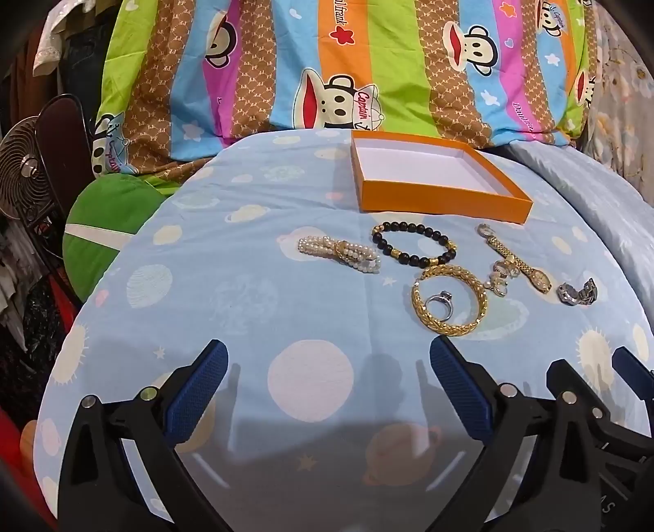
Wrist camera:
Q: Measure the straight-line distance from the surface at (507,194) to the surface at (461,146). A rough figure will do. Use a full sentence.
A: Measured in 3D, the distance from the surface at (507,194) to the surface at (461,146) is 152 millimeters.
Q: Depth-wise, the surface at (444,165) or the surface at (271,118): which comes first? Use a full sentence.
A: Looking at the surface at (444,165) and the surface at (271,118), what sits nearer the lens is the surface at (444,165).
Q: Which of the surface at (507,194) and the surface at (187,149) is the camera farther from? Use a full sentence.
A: Of the two, the surface at (507,194) and the surface at (187,149), the farther is the surface at (187,149).
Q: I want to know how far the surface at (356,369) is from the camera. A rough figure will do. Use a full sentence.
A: The range from the camera to the surface at (356,369) is 130 millimeters.
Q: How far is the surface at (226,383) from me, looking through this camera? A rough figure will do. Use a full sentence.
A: The surface at (226,383) has a depth from the camera of 123 millimeters.
